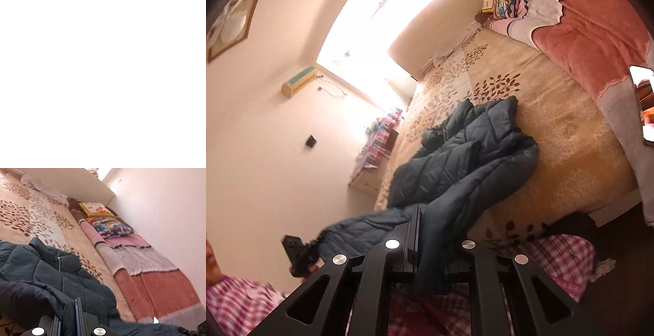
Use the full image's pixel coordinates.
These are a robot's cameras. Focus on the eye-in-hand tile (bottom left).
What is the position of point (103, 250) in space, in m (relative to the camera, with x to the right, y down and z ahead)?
(0.002, -0.014, 1.146)

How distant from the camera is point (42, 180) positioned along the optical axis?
1748 millimetres

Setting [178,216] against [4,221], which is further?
[178,216]

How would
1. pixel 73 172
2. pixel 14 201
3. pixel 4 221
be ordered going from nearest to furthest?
1. pixel 4 221
2. pixel 14 201
3. pixel 73 172

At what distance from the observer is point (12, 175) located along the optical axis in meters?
1.42

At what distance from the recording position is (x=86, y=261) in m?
0.89

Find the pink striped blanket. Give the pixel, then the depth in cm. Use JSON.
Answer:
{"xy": [153, 278], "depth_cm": 106.5}

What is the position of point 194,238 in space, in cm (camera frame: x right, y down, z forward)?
(90.1, -14.8, 128.2)

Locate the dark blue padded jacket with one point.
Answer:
(44, 278)

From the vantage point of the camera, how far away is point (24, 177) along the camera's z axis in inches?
58.62

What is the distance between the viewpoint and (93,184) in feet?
7.12

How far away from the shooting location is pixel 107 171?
2721mm

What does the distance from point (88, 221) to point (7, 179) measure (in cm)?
97.0

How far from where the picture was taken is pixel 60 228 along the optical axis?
102.0 cm

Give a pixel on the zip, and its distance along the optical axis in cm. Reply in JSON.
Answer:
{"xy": [59, 262], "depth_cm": 58.9}

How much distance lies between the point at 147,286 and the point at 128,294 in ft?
0.70

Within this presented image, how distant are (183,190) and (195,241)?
0.67 metres

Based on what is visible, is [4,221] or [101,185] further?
[101,185]

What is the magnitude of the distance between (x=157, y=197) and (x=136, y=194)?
39.5 centimetres

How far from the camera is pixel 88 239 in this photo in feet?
4.32
